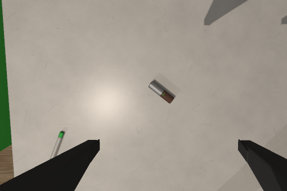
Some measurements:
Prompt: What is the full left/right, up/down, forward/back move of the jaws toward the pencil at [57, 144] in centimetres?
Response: 20.6 centimeters to the left, 11.3 centimeters down, 28.1 centimeters forward

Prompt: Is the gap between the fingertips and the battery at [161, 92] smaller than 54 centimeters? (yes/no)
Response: yes

